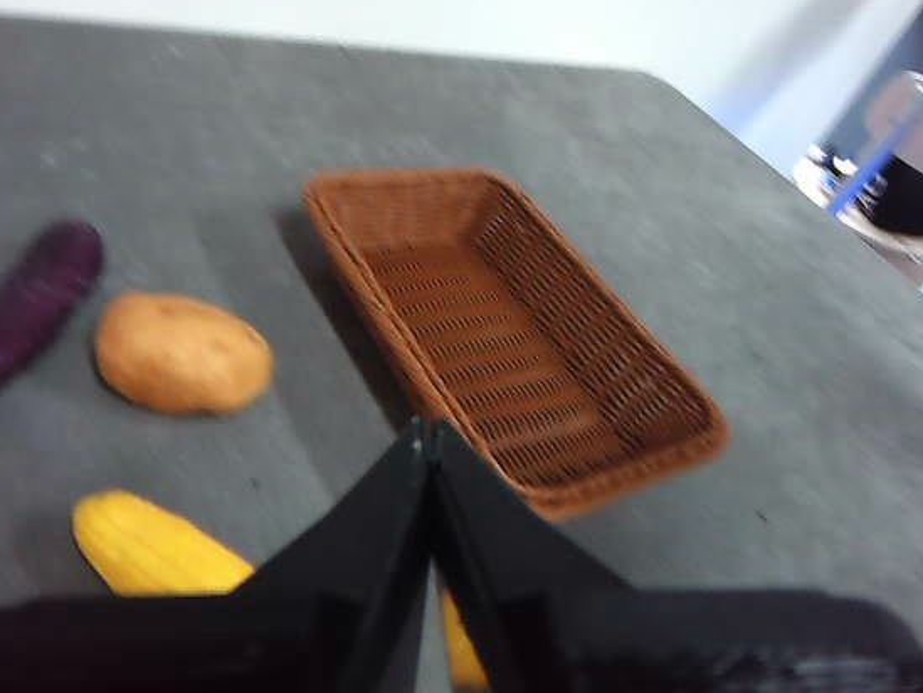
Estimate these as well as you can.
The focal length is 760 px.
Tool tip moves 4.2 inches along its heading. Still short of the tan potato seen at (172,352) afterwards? yes
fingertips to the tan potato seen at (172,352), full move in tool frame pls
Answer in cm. left 13.3 centimetres / down 9.6 centimetres / forward 24.4 centimetres
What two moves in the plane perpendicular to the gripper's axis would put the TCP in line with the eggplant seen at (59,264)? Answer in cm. left 20.9 centimetres / down 6.7 centimetres
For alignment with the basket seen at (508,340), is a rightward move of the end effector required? yes
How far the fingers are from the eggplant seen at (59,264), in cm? about 36.9 centimetres
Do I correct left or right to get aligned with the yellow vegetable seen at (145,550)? left
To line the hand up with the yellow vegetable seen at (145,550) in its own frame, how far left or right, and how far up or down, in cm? left 12.2 centimetres / down 14.8 centimetres
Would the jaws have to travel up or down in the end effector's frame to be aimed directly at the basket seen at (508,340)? down
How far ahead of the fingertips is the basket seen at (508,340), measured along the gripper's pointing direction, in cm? about 39.5 centimetres
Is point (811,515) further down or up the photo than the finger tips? down
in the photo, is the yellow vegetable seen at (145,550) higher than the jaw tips no
